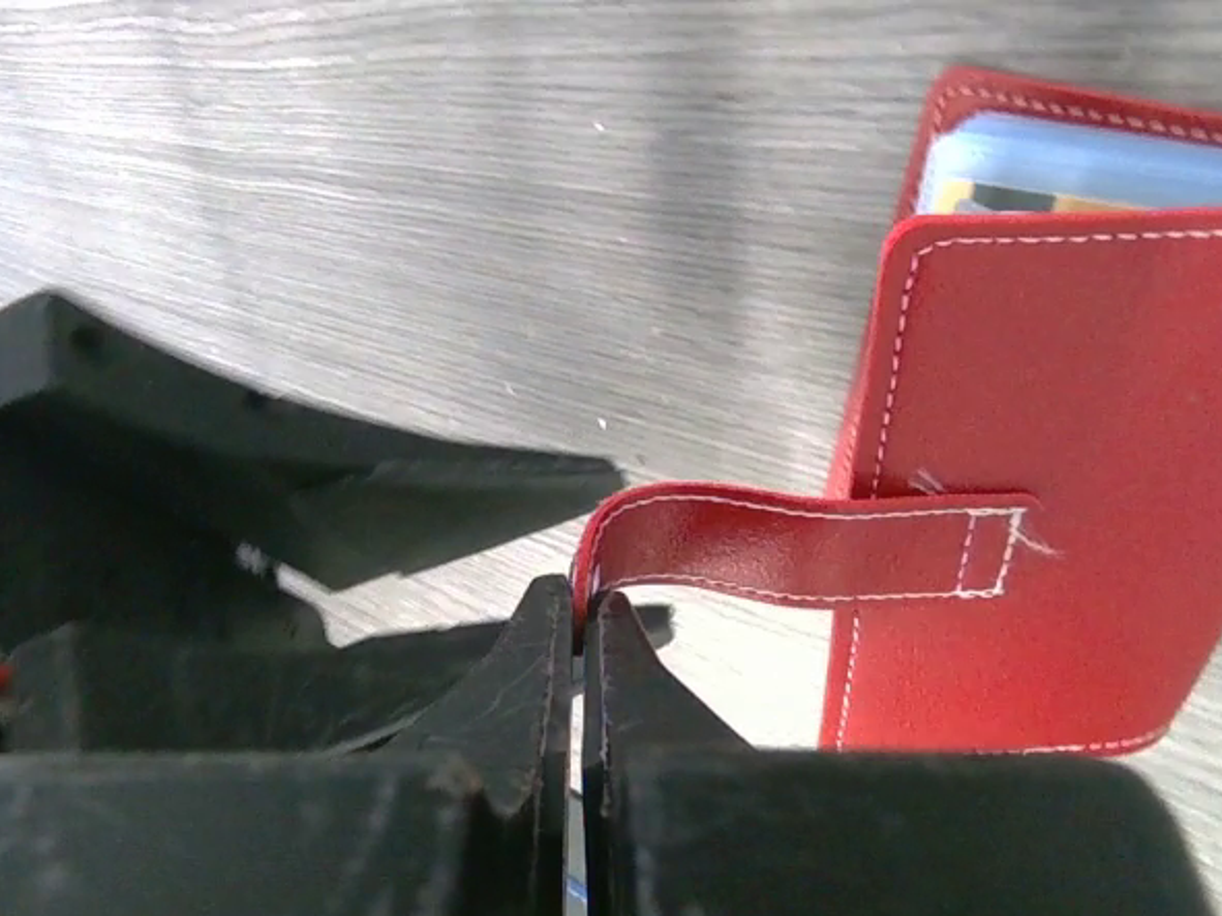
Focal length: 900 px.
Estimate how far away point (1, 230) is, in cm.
45.4
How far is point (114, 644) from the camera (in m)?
0.121
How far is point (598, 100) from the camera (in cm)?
20.2
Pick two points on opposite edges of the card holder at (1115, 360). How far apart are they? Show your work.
Physical span ~ 11.7 cm
Edge pixels: (823, 721), (1179, 107)
Apparent span = sqrt((1179 - 823)**2 + (721 - 107)**2) = 710 px
